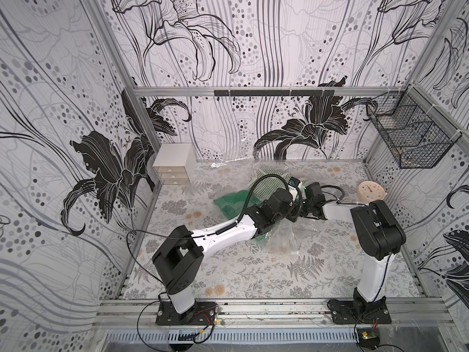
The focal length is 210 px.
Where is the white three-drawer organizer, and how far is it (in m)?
(174, 163), 1.025 m
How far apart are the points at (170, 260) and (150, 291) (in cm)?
45.4
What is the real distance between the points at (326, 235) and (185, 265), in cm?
68.4
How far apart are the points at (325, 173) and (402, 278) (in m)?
0.571
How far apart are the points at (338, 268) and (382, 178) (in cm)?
58.0
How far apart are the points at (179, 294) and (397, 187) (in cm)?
103.2
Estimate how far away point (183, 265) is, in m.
0.442
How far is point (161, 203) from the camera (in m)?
1.056
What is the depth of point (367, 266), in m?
0.599
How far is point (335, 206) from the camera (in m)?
0.690
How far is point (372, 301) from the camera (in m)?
0.628
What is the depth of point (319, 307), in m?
0.766
